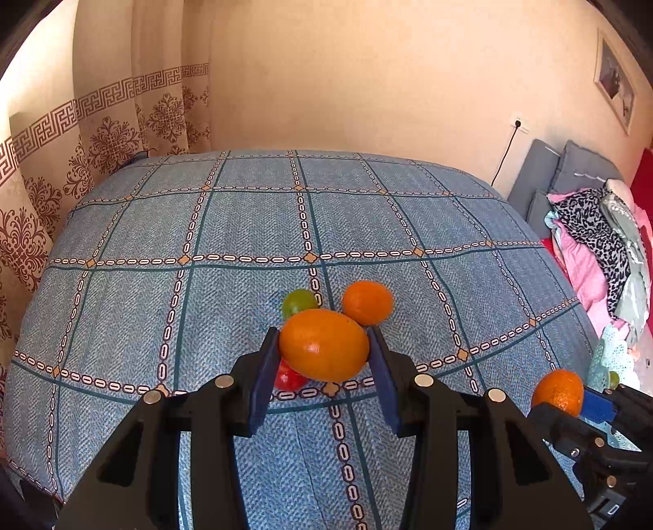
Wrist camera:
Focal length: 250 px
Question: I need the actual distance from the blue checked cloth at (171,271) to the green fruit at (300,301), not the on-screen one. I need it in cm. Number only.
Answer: 13.2

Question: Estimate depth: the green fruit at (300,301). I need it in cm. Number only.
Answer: 18.9

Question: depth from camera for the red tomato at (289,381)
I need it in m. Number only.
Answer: 0.152

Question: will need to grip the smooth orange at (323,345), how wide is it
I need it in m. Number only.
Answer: 0.042

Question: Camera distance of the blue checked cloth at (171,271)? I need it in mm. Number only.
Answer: 210

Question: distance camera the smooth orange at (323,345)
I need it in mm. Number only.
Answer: 104

